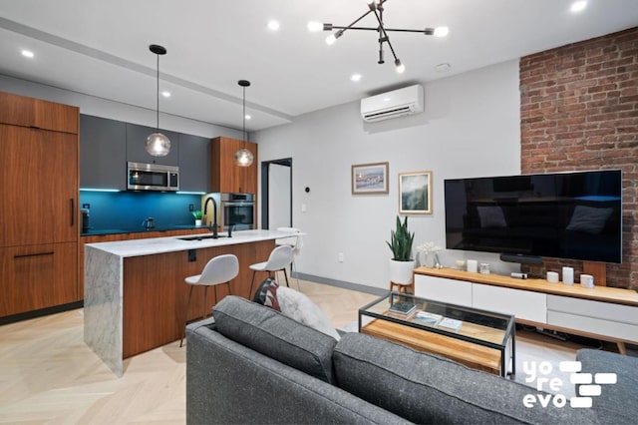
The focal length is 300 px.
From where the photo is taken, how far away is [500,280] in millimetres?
2936

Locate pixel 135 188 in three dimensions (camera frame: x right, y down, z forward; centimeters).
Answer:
(-263, -35, 427)

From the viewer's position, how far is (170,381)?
7.06ft

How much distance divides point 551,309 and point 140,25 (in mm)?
4338

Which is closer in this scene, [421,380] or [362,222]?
[421,380]

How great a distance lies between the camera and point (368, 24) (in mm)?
2582

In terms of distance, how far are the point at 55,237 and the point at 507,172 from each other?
508 centimetres

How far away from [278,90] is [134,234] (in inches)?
109

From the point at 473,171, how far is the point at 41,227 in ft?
16.0

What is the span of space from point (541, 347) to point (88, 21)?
482 cm

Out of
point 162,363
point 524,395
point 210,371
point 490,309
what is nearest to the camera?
point 524,395

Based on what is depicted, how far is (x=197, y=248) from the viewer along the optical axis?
290 centimetres

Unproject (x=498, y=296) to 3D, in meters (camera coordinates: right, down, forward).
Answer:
(1.73, 0.81, 2.87)

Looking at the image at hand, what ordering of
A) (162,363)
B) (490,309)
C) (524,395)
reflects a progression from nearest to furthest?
(524,395)
(162,363)
(490,309)

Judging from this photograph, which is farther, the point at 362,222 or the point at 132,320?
the point at 362,222

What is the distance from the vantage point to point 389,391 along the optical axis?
2.88 ft

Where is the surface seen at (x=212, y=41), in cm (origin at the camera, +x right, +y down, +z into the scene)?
(-100, -161, 282)

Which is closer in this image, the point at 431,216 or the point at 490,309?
the point at 490,309

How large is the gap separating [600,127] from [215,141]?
507 centimetres

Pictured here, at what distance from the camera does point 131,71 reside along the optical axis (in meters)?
3.24

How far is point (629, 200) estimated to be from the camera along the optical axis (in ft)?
8.70

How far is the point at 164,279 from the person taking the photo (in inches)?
107

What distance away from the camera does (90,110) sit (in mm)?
3961
